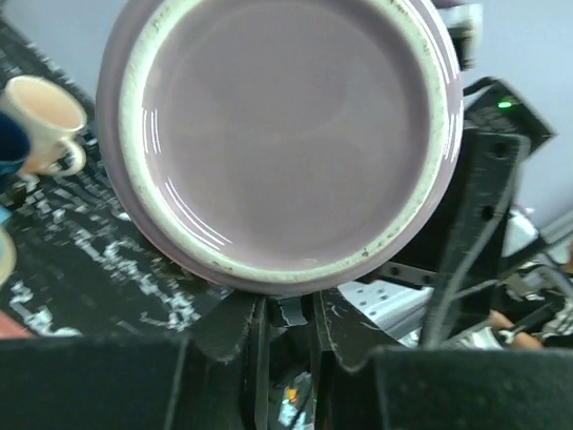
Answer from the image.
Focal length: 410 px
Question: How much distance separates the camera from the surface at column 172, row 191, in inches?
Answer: It's roughly 3.6 in from the lens.

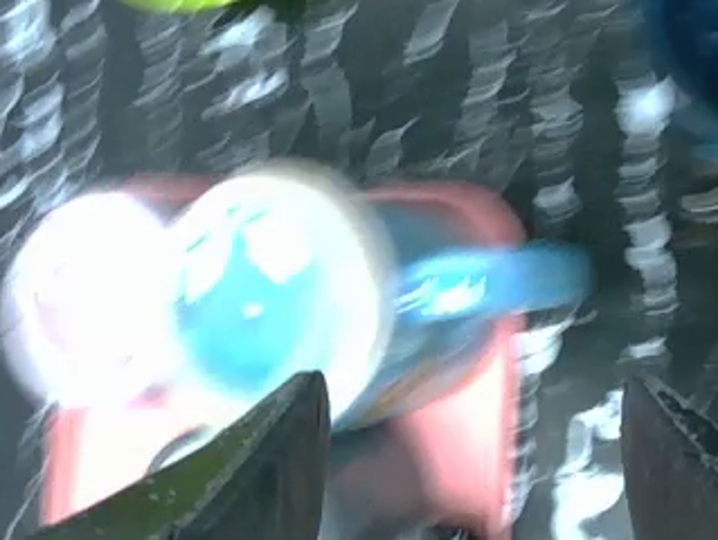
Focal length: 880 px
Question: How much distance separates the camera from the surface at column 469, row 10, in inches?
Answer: It's roughly 14.5 in from the lens.

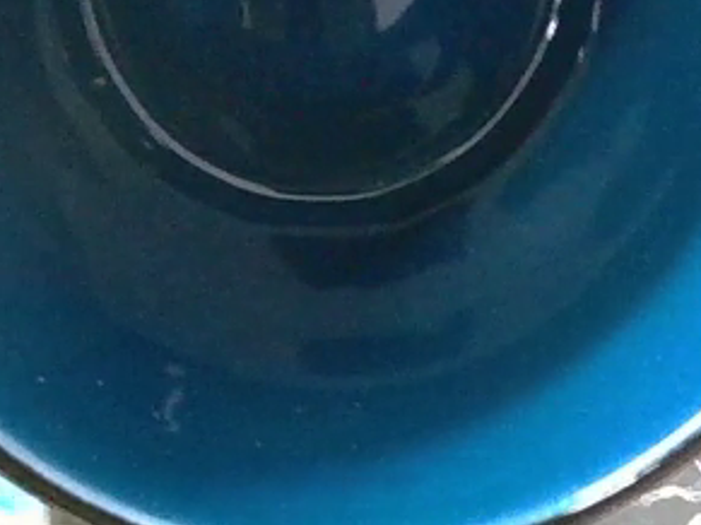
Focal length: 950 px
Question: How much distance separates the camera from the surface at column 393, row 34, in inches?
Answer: It's roughly 6.3 in from the lens.

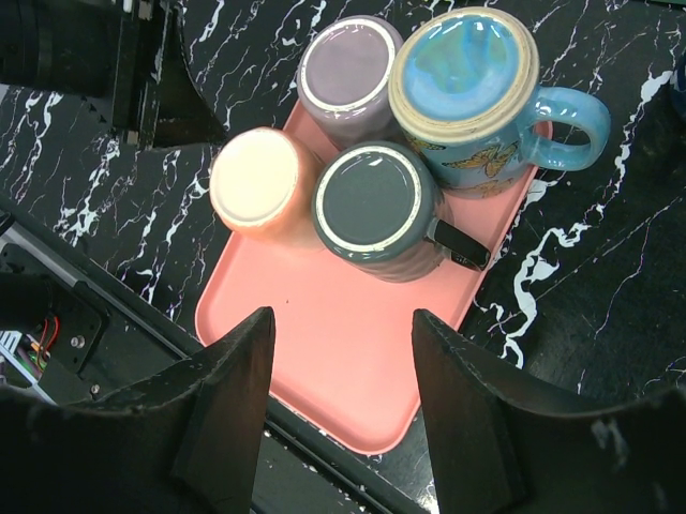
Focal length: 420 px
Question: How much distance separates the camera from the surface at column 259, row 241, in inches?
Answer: It's roughly 12.2 in from the lens.

